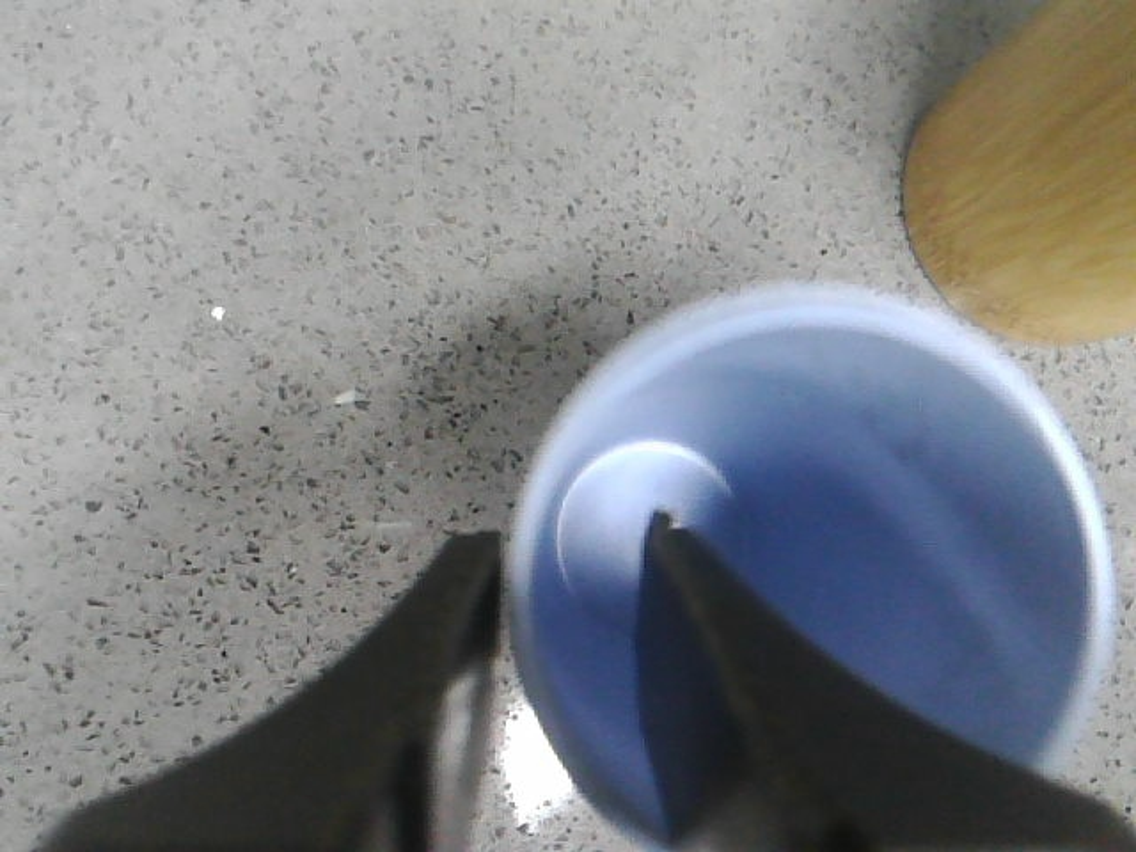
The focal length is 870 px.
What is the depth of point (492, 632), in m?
0.11
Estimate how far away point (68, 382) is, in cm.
20.3
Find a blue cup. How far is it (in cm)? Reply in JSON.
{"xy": [870, 462], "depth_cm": 15.0}
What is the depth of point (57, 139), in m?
0.21
